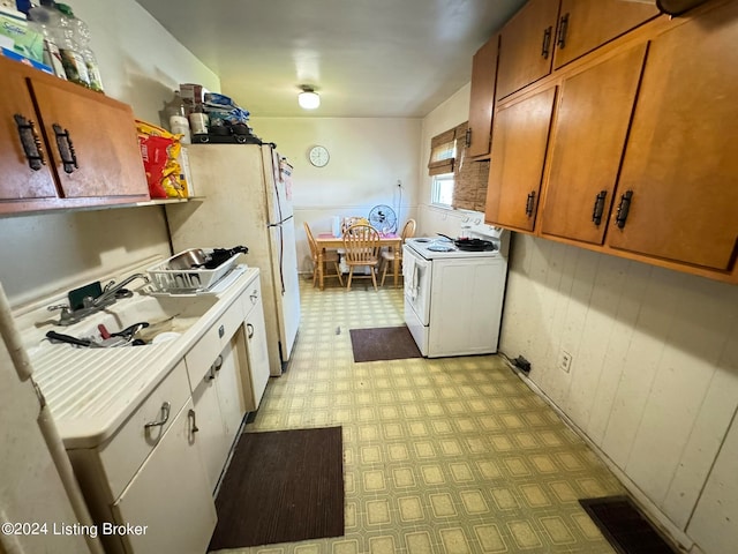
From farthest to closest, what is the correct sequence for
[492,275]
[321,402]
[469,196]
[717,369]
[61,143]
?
[469,196] > [492,275] > [321,402] > [717,369] > [61,143]

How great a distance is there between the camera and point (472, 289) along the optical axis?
2.33 m

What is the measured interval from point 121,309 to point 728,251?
213 cm

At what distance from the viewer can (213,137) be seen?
1808mm

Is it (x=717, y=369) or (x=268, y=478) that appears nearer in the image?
(x=717, y=369)

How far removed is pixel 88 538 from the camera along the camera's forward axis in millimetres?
580

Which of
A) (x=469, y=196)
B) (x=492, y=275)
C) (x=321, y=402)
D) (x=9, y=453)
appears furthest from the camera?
(x=469, y=196)

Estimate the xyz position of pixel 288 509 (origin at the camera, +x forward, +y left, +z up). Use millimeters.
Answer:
(1317, 359, -1041)

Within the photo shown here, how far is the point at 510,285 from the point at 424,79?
7.09ft

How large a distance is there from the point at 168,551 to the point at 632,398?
6.24 ft

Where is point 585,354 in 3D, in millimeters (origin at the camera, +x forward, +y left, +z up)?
(1650, -1214, -437)

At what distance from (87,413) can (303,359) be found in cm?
184

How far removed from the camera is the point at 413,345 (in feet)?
8.81

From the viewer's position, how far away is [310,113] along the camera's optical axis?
168 inches

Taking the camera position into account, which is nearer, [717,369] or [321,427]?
[717,369]

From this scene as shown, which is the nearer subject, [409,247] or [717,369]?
[717,369]

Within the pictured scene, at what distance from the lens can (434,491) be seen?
1.39 metres

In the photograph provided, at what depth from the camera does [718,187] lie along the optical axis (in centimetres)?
82

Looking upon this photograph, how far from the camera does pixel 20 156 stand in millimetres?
766

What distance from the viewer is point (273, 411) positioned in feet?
6.21

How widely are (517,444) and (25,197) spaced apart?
224cm

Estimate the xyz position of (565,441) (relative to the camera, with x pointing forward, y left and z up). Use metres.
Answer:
(1.65, -1.11, -0.92)

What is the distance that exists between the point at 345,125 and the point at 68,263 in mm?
4059
